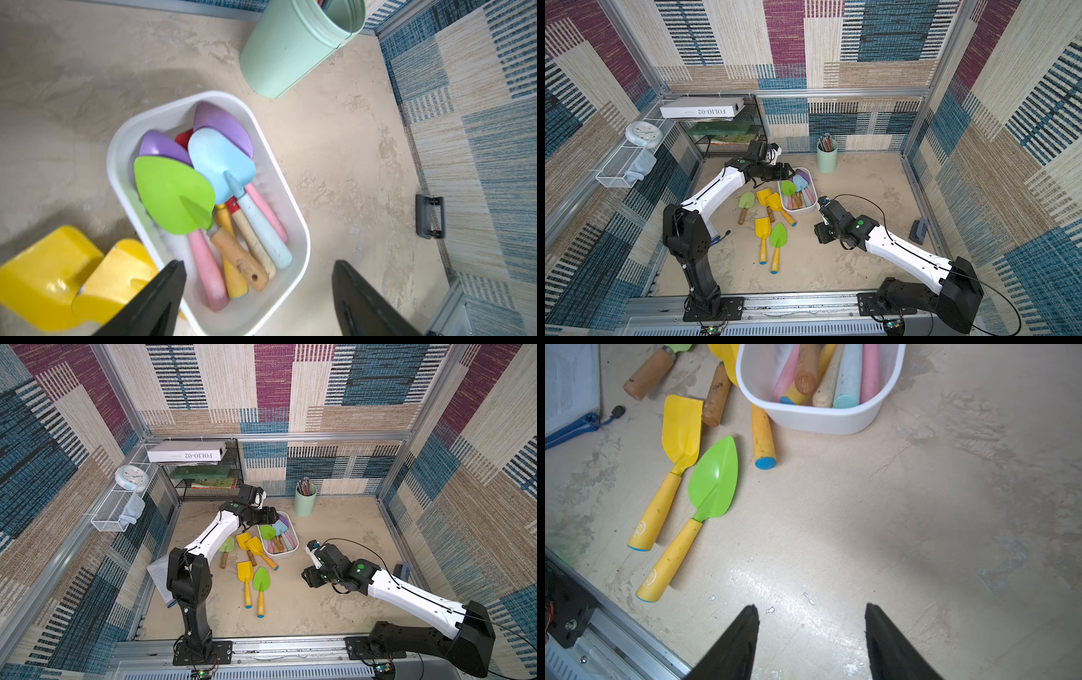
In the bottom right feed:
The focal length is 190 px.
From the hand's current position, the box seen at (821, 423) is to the right.
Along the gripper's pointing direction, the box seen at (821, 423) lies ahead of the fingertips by 156 millimeters.
